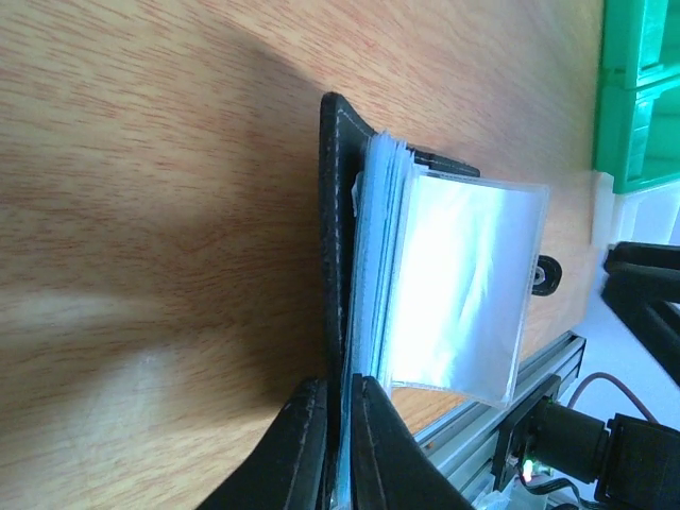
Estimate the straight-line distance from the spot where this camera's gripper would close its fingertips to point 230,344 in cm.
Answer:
3.9

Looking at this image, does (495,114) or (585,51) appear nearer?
(495,114)

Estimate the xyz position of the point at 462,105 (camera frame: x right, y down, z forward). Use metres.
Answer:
(0.059, -0.069, 0.195)

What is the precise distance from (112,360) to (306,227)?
0.065 m

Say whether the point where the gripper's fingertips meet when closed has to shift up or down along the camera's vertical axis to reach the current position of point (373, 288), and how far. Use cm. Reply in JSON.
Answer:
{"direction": "up", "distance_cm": 2.6}

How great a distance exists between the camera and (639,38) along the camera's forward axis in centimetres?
34.4

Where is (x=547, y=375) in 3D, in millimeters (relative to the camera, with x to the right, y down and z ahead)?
(245, 144, 479)

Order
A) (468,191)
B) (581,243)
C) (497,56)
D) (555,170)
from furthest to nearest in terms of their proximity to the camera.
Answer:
1. (581,243)
2. (555,170)
3. (497,56)
4. (468,191)

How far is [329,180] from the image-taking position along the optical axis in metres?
0.084

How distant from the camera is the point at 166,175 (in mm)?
94

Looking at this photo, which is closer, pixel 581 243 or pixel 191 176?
pixel 191 176

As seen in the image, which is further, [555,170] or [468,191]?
[555,170]

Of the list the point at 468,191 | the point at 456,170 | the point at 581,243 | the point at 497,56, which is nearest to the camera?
the point at 468,191

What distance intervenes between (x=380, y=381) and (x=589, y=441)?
393 millimetres

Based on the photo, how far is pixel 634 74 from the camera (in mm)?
362

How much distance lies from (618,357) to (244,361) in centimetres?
72.1

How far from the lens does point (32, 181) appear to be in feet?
0.246

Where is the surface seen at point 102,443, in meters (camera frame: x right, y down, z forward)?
(-0.054, 0.044, 0.095)

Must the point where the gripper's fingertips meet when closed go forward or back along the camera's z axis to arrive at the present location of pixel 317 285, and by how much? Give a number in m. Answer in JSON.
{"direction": "forward", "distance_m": 0.046}

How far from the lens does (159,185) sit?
0.093 metres

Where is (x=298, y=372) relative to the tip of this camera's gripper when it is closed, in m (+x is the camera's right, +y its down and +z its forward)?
(-0.014, 0.008, 0.048)

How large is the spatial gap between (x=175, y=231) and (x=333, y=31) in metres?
0.076

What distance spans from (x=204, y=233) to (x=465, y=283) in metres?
0.091

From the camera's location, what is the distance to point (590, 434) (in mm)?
388

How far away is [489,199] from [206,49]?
0.103 meters

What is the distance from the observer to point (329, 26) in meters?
0.122

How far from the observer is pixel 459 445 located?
29.6cm
